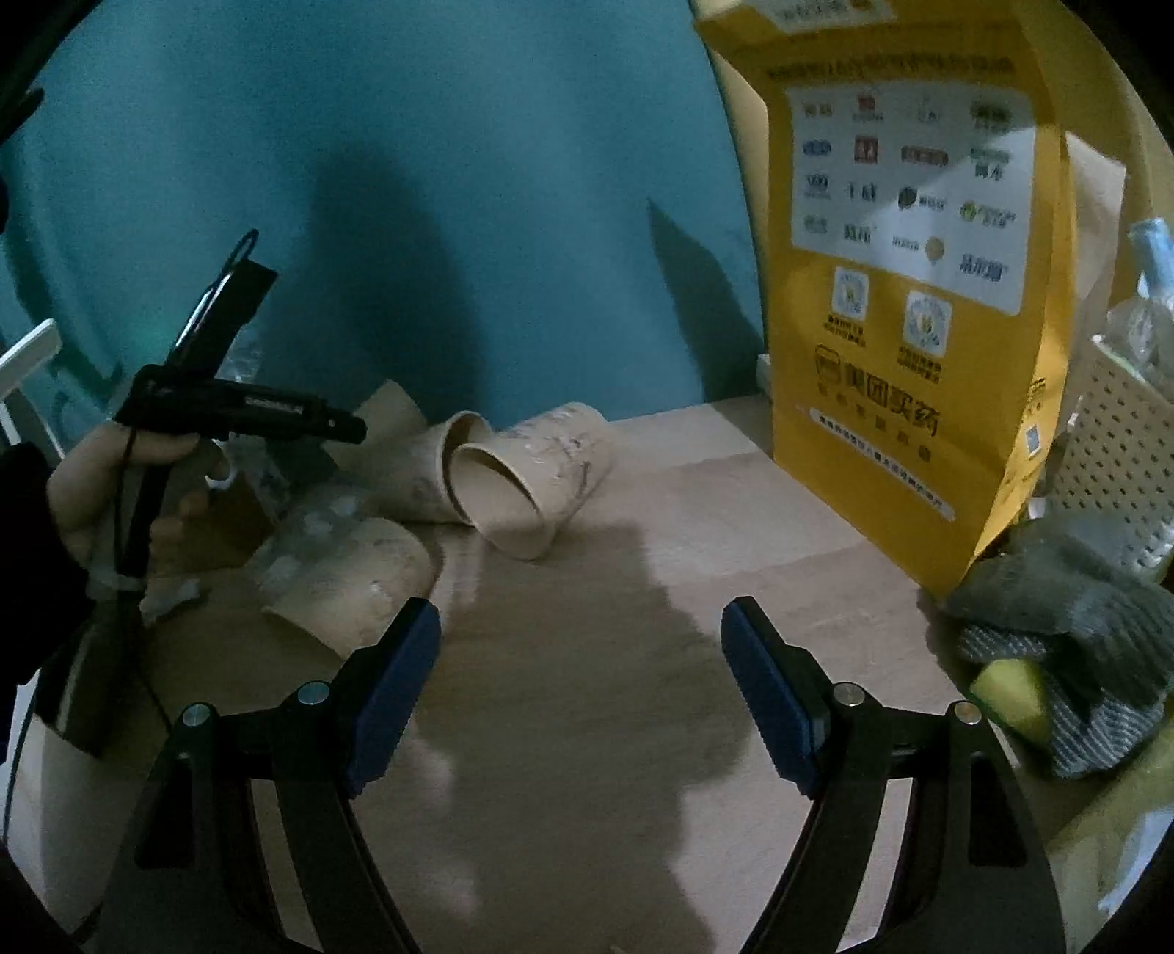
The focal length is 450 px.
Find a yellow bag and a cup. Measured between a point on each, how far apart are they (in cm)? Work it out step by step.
Yellow bag: at (919, 230), depth ~ 11.2 cm
Cup: at (503, 501), depth ~ 27.7 cm
Offset in the image plane ~ 20.2 cm
Depth offset = 27.7 - 11.2 = 16.5 cm
Distance = sqrt(offset in the image plane**2 + depth offset**2) = sqrt(20.2**2 + 16.5**2) = 26.1 cm
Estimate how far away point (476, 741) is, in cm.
17.3
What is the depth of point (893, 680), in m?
0.14
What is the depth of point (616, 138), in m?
0.24
